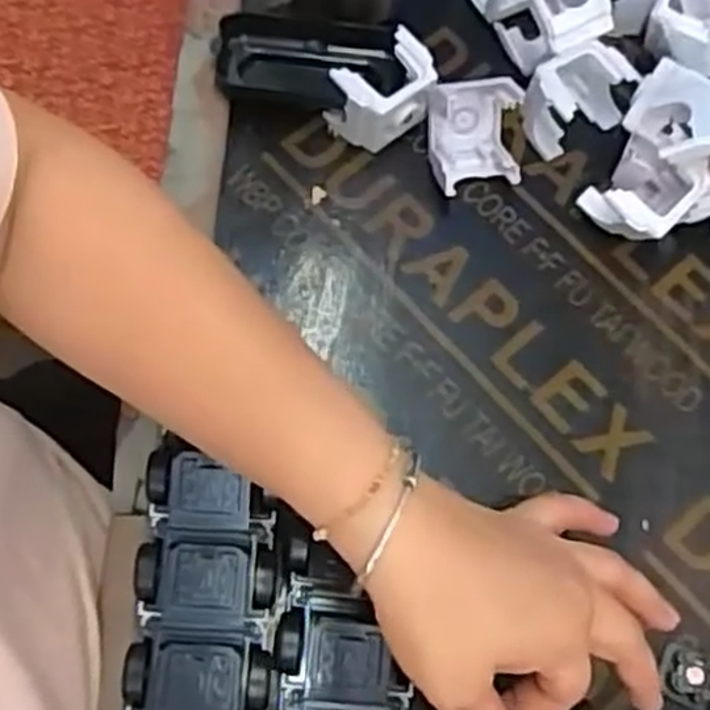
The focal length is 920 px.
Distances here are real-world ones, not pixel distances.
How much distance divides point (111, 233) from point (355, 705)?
221 mm

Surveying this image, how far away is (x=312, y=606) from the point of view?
0.41 m

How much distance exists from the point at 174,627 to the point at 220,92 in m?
0.30

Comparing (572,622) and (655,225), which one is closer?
(572,622)

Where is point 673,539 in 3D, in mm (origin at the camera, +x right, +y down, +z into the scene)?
(162, 94, 475)

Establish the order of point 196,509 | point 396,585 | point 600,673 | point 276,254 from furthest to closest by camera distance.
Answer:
point 276,254 → point 600,673 → point 196,509 → point 396,585

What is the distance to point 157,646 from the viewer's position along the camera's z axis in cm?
39.4

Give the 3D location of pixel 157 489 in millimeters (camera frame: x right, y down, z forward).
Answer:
(-89, 61, 413)

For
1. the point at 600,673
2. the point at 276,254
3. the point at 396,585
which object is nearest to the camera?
the point at 396,585

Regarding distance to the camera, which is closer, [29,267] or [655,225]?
[29,267]

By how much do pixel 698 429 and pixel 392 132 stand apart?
234 millimetres

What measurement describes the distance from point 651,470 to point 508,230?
15.2 cm

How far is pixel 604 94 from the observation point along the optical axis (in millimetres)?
551

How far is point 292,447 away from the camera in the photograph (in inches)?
13.23

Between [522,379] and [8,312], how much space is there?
268 millimetres

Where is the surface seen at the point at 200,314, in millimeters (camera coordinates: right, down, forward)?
(-57, -15, 336)

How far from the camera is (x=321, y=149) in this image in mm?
531

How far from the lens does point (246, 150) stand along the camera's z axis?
1.715 ft

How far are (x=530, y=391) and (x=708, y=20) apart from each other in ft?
0.82

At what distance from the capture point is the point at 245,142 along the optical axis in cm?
52.4

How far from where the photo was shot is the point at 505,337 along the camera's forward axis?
1.646 ft

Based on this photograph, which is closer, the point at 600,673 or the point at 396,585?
the point at 396,585

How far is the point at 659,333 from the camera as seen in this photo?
1.680 feet
